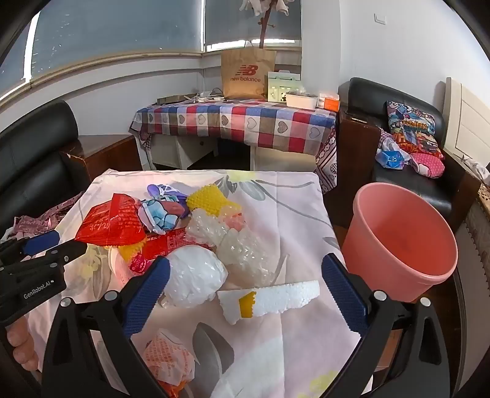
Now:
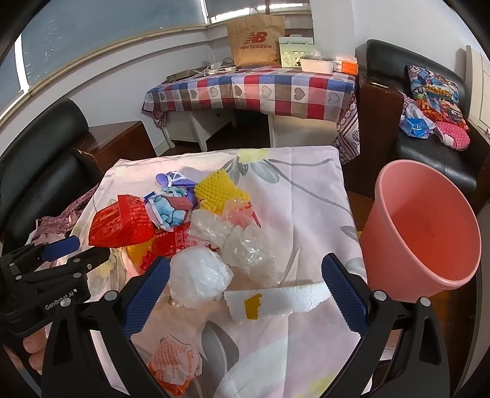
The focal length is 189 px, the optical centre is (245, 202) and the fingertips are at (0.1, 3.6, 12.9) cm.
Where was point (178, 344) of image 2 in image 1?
[170, 343]
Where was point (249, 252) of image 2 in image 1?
[245, 250]
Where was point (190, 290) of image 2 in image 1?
[185, 286]
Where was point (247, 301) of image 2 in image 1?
[241, 299]
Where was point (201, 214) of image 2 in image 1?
[202, 212]
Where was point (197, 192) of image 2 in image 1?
[189, 202]
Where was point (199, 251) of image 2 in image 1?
[197, 248]
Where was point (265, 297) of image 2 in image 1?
[259, 294]
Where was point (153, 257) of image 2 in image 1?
[144, 259]
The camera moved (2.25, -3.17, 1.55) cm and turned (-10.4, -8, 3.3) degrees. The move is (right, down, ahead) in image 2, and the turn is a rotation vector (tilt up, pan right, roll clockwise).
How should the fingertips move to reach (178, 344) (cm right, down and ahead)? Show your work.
Same point in image 1: (170, 343)
Lens distortion: too large to triangulate
Estimated depth ~ 12.9 cm
Right of the camera ~ -6.2 cm
Down from the camera ~ 13.2 cm
From the fingertips = (right, down, depth) - fingertips = (-6.2, 13.2, 12.9) - (0.1, 3.6, 12.9) = (-6.3, 9.6, 0.0) cm
Between the fingers? no
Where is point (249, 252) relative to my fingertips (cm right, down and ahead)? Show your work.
Same point in image 1: (245, 250)
Lens distortion: small
With the camera's turn undone = (245, 250) rotated by (10.4, 8, -3.3) degrees = (273, 214)
Parallax in y = 214 - 252 = -38 px
Pixels from centre = 214 - 202 = 12 px
Depth = (focal length * move down - pixels from centre * move ahead) / parallax = (189 * (-3.17) - 12 * 1.55) / (-38) = (-599.13 - 18.6) / (-38) = -617.73 / (-38) = 16.3 cm
Right of the camera ~ 0.3 cm
Down from the camera ~ 4.5 cm
From the fingertips = (right, down, depth) - fingertips = (0.3, 4.5, 16.3) - (0.1, 3.6, 12.9) = (0.2, 0.9, 3.4) cm
Between the fingers? no
